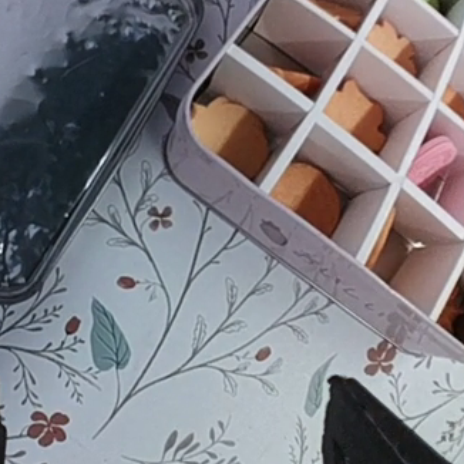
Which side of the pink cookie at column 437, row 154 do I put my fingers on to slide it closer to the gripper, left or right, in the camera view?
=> right
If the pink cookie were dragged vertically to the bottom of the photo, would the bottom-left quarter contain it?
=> no
